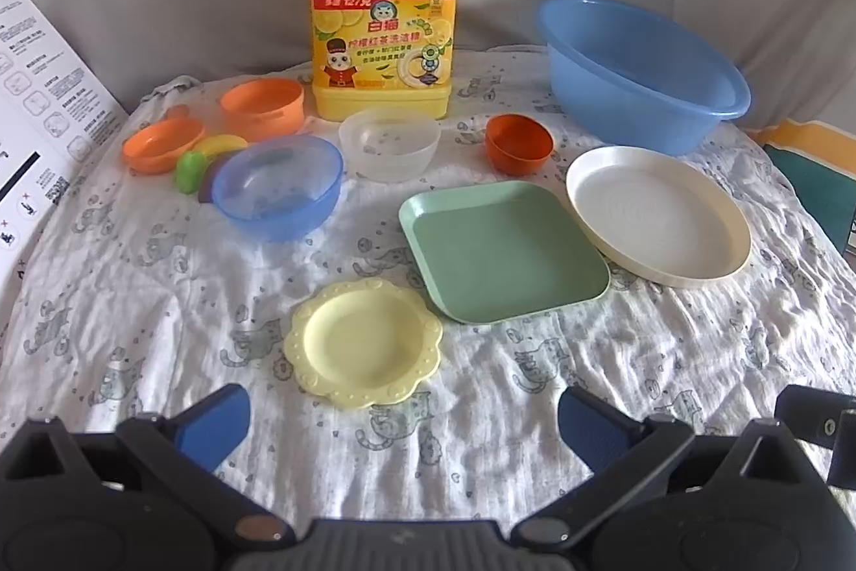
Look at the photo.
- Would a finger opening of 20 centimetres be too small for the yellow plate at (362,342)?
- no
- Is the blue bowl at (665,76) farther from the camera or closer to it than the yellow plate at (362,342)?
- farther
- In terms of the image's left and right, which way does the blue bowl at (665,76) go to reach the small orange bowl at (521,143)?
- left
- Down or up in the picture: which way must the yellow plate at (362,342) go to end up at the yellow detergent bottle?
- up
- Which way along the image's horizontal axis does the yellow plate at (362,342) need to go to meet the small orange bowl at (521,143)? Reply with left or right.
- right
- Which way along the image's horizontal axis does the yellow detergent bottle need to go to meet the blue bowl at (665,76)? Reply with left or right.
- right
